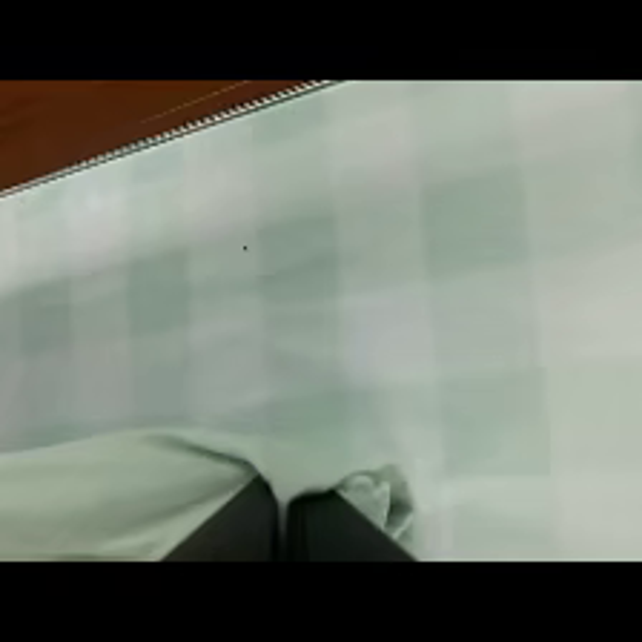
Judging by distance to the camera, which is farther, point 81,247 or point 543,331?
point 81,247

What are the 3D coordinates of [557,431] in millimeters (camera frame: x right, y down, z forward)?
(105, 28, 248)

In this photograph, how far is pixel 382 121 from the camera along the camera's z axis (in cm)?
29.2

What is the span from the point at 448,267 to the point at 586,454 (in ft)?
0.294

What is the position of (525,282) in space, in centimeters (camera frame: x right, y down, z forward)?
(9.7, -2.9, 25.8)

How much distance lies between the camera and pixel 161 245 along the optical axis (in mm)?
342

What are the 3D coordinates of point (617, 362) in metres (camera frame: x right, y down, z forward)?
(0.124, 0.002, 0.241)

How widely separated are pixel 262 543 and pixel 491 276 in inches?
6.54

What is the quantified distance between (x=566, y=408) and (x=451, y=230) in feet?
0.277

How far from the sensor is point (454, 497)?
26.4 centimetres

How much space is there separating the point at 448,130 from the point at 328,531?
0.651ft

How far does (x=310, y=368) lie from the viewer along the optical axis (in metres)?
0.297

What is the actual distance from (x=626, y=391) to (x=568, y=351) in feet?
0.079

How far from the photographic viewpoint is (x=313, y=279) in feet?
0.986

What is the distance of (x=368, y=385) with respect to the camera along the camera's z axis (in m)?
0.284

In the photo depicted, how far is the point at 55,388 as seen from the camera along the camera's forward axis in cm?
36.8

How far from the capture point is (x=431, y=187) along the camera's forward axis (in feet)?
0.915

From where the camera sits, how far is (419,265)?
0.913 feet

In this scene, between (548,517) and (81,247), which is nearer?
(548,517)

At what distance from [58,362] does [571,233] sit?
268 millimetres
